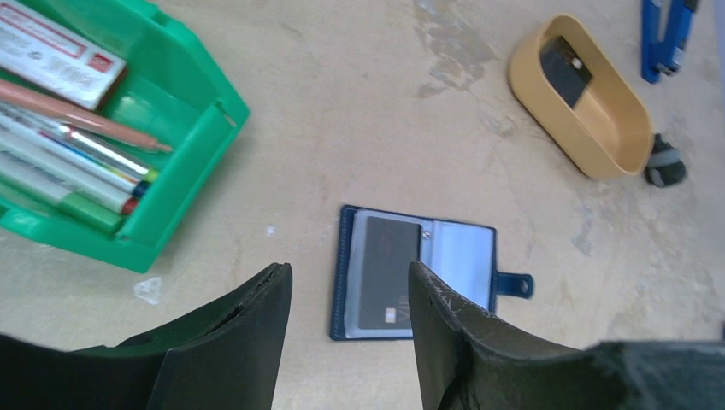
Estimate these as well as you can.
Side of the card holder at (388, 239) the gripper is on (as seen in the image): left
Decreasing the gripper's distance from the green bin at (174, 98) requires a lateral move to the left.
The answer for where the green bin at (174, 98) is vertically in the image relative to the card holder at (388, 239) is up.
